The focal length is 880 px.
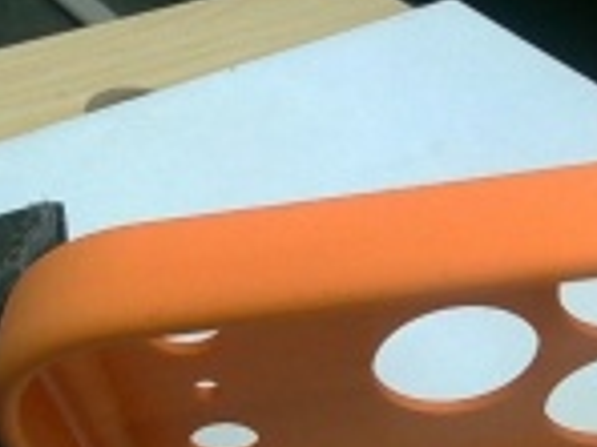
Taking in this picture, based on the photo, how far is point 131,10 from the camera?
1.831 meters

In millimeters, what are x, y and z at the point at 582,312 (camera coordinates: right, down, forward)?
(122, 38, 371)

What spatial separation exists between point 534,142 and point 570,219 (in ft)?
1.363

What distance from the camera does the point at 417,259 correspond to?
0.065 meters

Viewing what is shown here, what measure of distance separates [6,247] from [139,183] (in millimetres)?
301

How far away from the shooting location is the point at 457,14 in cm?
56.2

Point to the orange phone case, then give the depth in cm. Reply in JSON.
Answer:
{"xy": [449, 424], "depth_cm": 8.6}

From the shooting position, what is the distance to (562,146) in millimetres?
467

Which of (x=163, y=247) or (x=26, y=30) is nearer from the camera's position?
(x=163, y=247)

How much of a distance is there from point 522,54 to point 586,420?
27.8 centimetres

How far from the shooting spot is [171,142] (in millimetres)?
409

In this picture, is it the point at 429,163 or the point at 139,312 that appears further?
the point at 429,163

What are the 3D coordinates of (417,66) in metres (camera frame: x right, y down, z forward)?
(0.069, -0.091, 0.502)

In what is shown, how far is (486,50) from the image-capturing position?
0.531 meters

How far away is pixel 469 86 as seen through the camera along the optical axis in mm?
495

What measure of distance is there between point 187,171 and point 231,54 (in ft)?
0.476

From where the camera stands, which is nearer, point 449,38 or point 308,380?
point 308,380

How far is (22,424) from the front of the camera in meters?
0.074
